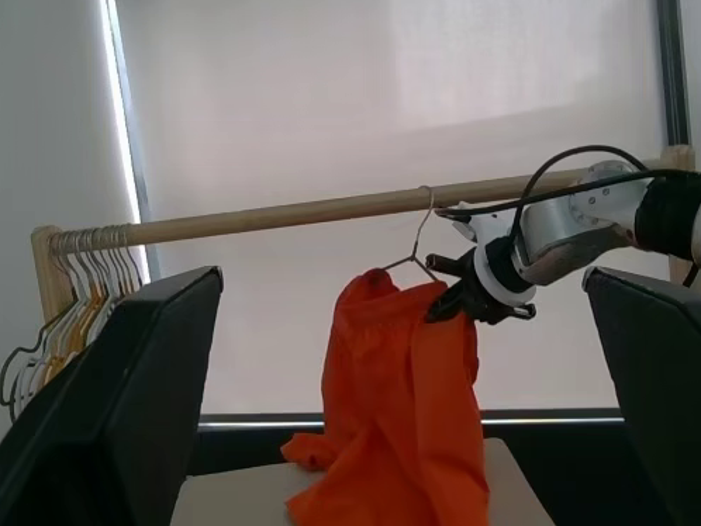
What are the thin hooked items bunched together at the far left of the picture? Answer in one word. Hangers
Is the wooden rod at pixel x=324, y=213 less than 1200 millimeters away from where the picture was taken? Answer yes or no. Yes.
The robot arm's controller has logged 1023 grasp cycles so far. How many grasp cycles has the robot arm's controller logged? 1023 grasp cycles
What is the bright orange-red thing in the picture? It is a piece of clothing or fabric.
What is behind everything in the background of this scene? A window with a pale blind
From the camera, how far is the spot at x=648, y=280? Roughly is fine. Estimated at 94 millimeters.
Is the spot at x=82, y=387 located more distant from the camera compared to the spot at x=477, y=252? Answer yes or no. No.
